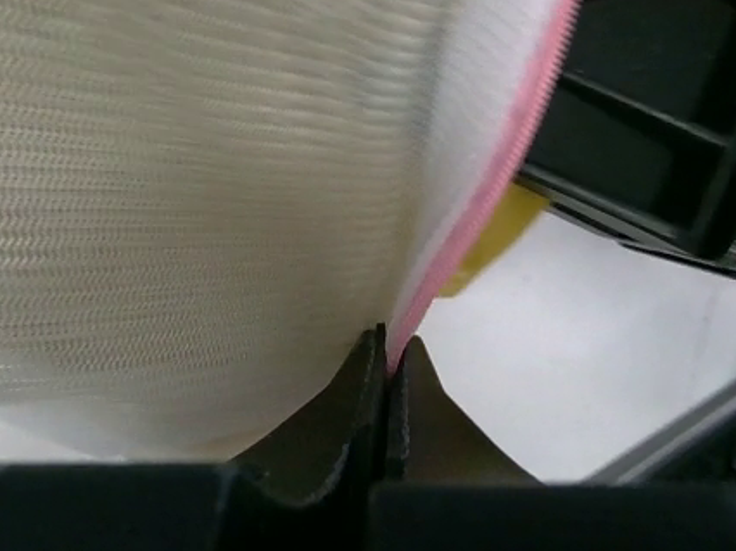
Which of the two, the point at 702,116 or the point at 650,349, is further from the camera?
the point at 650,349

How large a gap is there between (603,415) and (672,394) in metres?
0.070

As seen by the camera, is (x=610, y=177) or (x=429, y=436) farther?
(x=610, y=177)

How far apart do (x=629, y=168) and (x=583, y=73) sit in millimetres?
23

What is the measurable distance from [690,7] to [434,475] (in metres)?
0.116

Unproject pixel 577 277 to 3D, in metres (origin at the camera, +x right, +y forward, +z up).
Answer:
(0.130, 0.411, -0.001)

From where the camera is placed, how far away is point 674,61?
137mm

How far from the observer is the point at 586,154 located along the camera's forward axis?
5.58 inches

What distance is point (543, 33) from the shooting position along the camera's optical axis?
0.431ft

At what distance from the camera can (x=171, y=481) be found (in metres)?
0.035

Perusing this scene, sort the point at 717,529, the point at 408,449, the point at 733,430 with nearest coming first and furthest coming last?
the point at 717,529 → the point at 408,449 → the point at 733,430

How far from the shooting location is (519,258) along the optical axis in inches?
15.28

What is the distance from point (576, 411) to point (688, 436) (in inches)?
4.31

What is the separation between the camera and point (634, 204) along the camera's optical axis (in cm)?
14.1

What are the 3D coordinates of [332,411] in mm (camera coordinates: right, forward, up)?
(-5, 98, -20)

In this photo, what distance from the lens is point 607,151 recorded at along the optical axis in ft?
0.464

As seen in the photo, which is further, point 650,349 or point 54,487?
point 650,349

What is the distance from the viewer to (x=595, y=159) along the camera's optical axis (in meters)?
0.142

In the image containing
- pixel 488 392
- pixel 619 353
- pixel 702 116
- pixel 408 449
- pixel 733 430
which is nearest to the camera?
pixel 408 449

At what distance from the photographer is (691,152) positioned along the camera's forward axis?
13.8 cm

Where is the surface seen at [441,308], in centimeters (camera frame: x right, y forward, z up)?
(4.0, 36.4, -1.8)

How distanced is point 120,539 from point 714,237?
13.3cm
